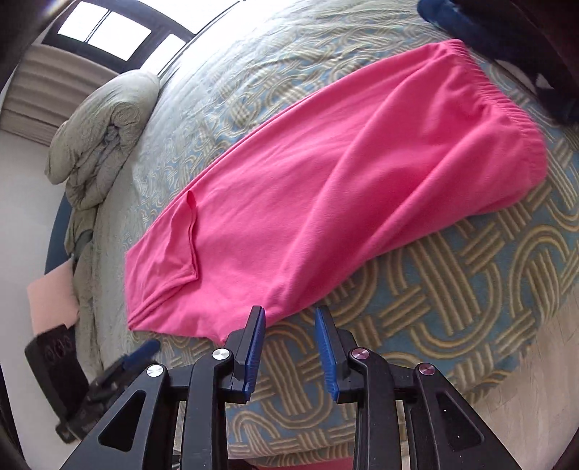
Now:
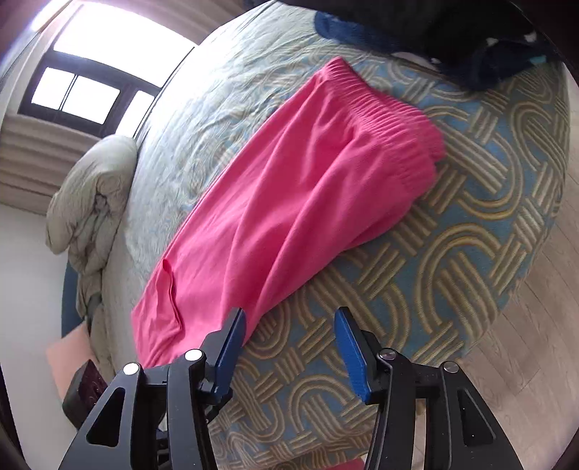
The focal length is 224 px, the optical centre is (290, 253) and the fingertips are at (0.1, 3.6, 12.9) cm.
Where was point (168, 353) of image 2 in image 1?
[172, 304]
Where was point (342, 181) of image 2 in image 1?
[492, 147]
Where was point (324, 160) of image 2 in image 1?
[446, 121]
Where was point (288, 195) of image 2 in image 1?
[406, 143]
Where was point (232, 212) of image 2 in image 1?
[312, 146]
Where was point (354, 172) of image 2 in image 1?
[503, 143]
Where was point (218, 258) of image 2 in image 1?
[281, 195]
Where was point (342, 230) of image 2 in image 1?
[483, 193]
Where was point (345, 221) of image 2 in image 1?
[487, 185]
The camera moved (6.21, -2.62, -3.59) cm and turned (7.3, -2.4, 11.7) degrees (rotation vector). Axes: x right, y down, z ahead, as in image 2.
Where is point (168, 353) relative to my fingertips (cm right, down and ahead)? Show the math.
In image 1: (172, 304)
Lens distortion: too large to triangulate
Estimated depth ~ 26.3 cm
Right of the camera ~ -17.5 cm
Down from the camera ~ 14.3 cm
From the fingertips = (right, down, depth) - fingertips = (-17.5, 14.3, 26.3) - (0.1, 3.6, 12.9) = (-17.6, 10.7, 13.4) cm
Between the fingers? no
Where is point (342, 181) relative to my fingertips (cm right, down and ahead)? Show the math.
In image 1: (492, 147)
Lens distortion: too large to triangulate
Estimated depth ~ 11.1 cm
Right of the camera ~ 2.7 cm
Down from the camera ~ -3.8 cm
From the fingertips = (right, down, depth) - fingertips = (2.7, -3.8, 11.1) - (0.1, 3.6, 12.9) = (2.6, -7.4, -1.8) cm
Between the fingers? no
